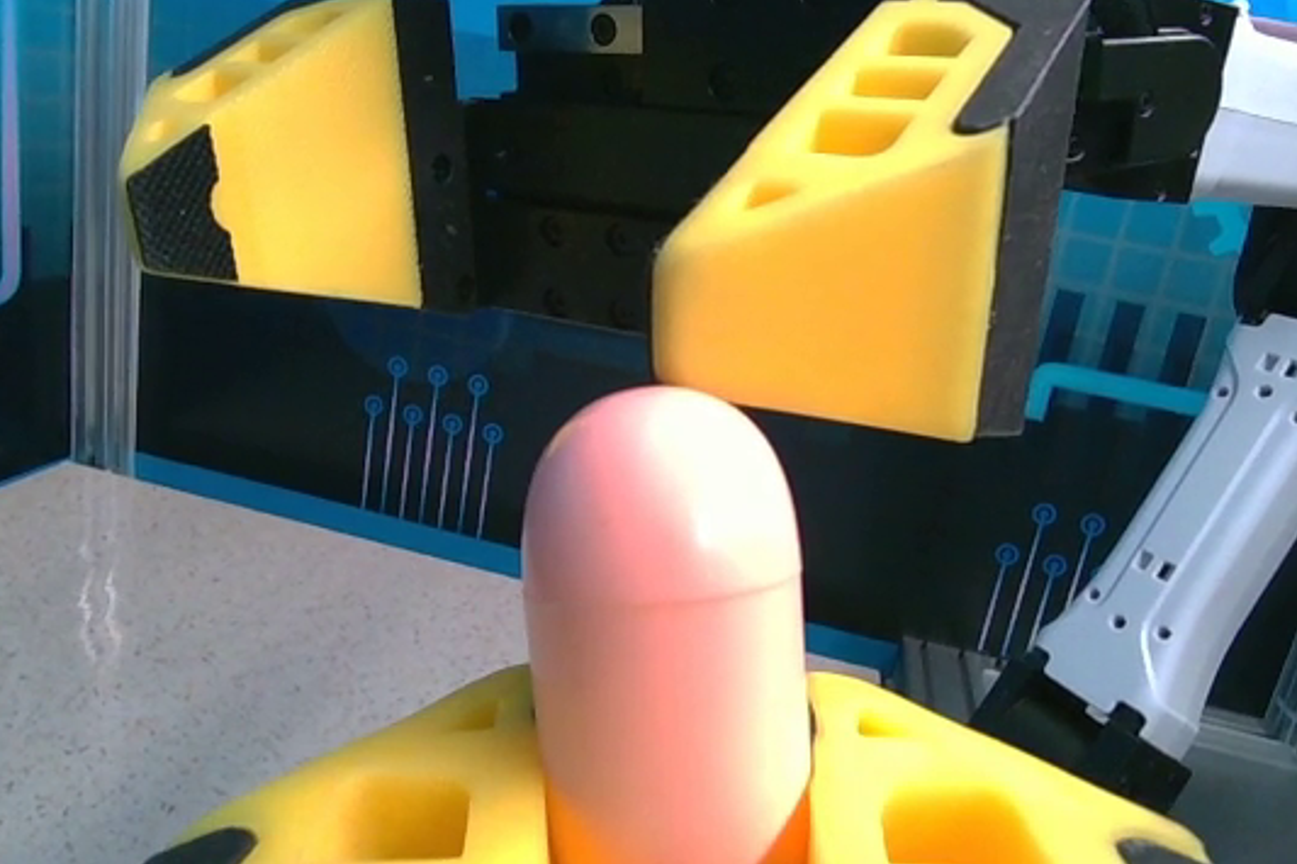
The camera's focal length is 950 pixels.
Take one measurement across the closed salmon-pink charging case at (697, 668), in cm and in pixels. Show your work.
Physical span: about 2.0 cm
Opposite edges: (532, 678), (805, 663)
Apparent span = sqrt((805 - 532)^2 + (678 - 663)^2) = 273 px
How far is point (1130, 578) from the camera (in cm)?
41.2
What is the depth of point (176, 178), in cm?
13.2
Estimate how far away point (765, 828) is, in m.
0.065
